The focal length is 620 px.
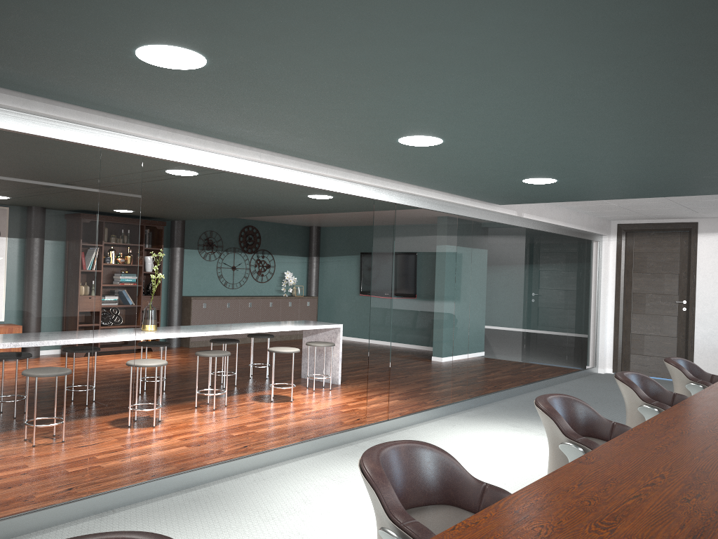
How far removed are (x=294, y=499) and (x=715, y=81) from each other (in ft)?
9.41

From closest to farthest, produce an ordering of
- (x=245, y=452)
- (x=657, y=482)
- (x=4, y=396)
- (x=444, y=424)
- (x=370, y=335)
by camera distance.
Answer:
(x=657, y=482)
(x=4, y=396)
(x=245, y=452)
(x=370, y=335)
(x=444, y=424)

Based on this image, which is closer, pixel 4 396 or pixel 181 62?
pixel 181 62

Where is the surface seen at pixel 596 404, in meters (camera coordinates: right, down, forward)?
(2.51, 1.43, 6.58)

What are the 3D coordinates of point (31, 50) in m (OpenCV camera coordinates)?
(-1.17, -0.78, 2.22)

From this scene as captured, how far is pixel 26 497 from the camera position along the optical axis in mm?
2944

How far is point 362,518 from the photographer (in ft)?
10.7

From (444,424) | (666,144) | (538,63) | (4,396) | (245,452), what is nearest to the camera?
(538,63)

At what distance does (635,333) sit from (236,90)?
775 centimetres

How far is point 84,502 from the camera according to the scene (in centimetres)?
314

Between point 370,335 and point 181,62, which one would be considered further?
point 370,335

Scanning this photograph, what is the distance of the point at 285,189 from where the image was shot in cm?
571

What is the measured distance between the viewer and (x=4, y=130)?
112 inches

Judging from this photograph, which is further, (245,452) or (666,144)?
(245,452)

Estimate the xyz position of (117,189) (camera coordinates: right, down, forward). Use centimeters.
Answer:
(-127, -42, 327)

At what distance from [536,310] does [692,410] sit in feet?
14.6

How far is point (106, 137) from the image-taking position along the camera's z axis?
319 centimetres

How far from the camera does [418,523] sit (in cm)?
158

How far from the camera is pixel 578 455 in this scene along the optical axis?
2.48 metres

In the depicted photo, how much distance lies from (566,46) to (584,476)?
4.38 ft

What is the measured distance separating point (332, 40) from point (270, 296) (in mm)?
9672

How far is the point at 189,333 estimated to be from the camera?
18.4 feet

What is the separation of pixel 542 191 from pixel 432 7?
12.2 feet
